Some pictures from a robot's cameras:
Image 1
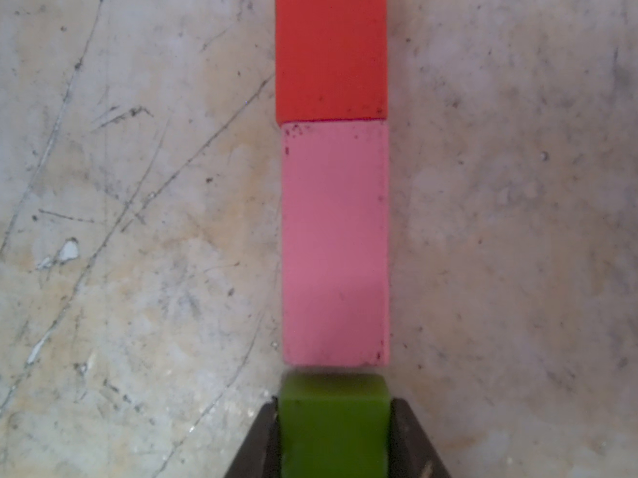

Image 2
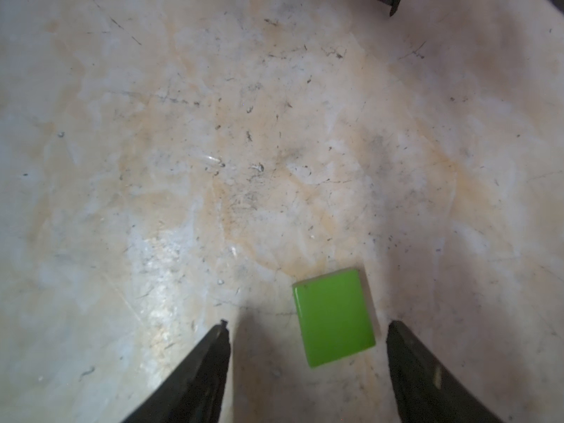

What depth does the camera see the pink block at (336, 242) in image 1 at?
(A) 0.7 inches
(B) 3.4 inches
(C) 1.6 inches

B

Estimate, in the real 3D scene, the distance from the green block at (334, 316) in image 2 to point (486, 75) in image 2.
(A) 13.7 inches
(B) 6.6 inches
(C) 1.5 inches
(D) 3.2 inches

B

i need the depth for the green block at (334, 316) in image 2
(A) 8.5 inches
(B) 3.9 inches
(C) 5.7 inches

B

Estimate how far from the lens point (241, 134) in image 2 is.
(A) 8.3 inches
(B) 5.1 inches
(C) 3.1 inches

B

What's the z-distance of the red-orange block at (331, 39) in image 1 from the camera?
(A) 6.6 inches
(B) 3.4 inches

B

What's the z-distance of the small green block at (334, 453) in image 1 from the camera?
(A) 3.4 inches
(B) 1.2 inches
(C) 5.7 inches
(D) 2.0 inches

A

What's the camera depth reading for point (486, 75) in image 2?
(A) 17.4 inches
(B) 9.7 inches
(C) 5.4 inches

C

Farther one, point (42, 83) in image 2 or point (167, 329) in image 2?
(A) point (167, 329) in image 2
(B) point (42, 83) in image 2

B

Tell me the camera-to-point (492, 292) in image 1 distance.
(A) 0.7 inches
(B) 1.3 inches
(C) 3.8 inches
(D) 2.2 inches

C

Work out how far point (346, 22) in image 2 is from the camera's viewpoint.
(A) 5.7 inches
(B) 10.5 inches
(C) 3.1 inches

A

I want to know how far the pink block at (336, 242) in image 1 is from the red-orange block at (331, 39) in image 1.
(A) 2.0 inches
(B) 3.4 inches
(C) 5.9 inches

A

